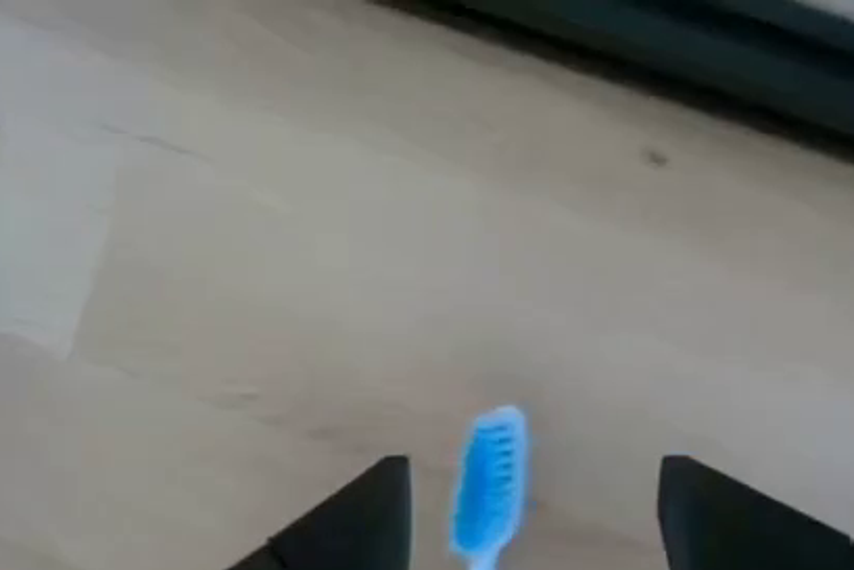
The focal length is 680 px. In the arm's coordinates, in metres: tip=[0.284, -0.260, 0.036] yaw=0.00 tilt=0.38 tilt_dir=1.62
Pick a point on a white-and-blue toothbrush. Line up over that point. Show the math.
White-and-blue toothbrush: at (493, 477)
Where the gripper would land: (529, 454)
Offset right in the image ≈ -0.008 m
Offset up in the image ≈ -0.005 m
Image right, in the arm's axes = (cos(yaw), sin(yaw)) = (cos(0.00), sin(0.00)) = (1.000, 0.000)
Image up, in the arm's axes = (-sin(yaw), cos(yaw)) = (0.000, 1.000)
Move = offset right * image right + offset up * image up = -0.008 * (1.000, 0.000) + (-0.005) * (0.000, 1.000) = (-0.008, -0.005) m
Goal = tip + move = (0.284, -0.260) + (-0.008, -0.005) = (0.276, -0.265) m
Length of the move = sqrt((-0.008)^2 + (-0.005)^2) = 0.009 m
Lined up already (within 0.02 m)? 0.009 < 0.02, so yes
